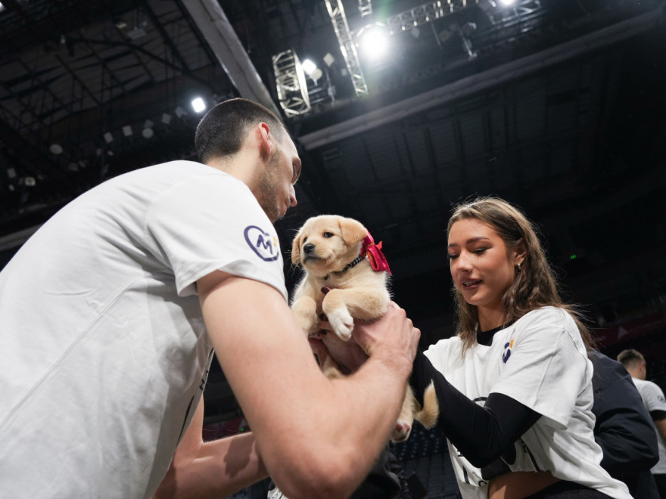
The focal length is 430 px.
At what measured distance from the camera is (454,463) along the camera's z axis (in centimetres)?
180

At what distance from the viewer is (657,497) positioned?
2304 millimetres

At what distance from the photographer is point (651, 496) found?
7.39ft

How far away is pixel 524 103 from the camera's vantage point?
9363mm

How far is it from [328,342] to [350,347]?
114mm

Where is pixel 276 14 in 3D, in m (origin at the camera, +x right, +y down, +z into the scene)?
(-1.15, -4.78, 8.79)

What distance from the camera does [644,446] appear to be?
6.79 feet

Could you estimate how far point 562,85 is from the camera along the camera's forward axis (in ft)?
30.0

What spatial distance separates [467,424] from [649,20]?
27.0 ft

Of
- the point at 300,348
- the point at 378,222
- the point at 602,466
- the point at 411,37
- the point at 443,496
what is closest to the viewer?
the point at 300,348

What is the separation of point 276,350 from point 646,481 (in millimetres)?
2495

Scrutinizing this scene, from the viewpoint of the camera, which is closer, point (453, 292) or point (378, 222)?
point (453, 292)

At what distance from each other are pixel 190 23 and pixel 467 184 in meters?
7.41

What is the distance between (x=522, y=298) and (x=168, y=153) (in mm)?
8310

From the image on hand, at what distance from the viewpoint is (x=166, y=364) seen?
940 millimetres

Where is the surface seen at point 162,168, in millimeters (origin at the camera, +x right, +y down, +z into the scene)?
(-417, -197, 1049)

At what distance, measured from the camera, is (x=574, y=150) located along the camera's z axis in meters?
11.0

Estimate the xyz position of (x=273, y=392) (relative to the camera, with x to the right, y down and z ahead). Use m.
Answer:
(-0.10, 0.24, 0.72)

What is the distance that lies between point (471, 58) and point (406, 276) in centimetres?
816

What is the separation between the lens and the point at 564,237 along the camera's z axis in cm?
1316

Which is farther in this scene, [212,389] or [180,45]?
[212,389]

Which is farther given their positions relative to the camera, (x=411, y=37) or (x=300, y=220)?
(x=300, y=220)

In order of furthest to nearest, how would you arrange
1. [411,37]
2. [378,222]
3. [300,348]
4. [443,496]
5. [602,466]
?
1. [378,222]
2. [443,496]
3. [411,37]
4. [602,466]
5. [300,348]
